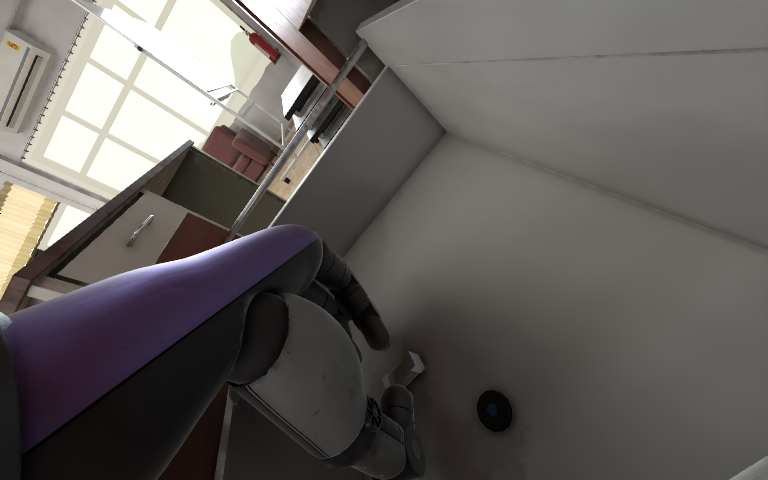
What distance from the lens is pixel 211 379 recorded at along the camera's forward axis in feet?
0.30

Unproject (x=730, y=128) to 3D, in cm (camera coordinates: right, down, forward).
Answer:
(13.2, -4.2, 10.7)

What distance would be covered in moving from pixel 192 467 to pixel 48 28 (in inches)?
212.25

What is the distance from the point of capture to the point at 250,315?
114 millimetres

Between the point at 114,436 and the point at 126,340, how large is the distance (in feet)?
0.07

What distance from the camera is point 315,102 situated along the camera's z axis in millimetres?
1355

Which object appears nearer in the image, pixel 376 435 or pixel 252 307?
pixel 252 307

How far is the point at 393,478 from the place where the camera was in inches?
7.03

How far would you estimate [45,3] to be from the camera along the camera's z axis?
3.09 metres

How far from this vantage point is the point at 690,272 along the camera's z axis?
6.41 inches

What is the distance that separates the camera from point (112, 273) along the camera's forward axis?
0.61 metres

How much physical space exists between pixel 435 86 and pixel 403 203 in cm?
16.6

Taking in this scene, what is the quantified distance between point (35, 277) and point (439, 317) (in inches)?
27.83

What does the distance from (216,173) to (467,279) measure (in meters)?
1.60

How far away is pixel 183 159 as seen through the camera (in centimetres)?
140.6

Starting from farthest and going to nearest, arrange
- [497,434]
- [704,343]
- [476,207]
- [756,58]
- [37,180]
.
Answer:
[37,180] → [476,207] → [497,434] → [704,343] → [756,58]

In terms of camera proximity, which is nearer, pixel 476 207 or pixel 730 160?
pixel 730 160

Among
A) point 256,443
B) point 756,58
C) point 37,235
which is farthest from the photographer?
point 37,235

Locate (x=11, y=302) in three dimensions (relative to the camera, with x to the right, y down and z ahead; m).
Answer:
(-0.659, 0.111, 0.496)

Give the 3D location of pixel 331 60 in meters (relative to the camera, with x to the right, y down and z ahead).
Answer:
(-0.070, -0.240, 0.375)

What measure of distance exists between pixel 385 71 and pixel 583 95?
10.74 inches

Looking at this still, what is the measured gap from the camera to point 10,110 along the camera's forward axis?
3.27 meters

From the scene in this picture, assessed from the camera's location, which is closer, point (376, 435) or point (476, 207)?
point (376, 435)
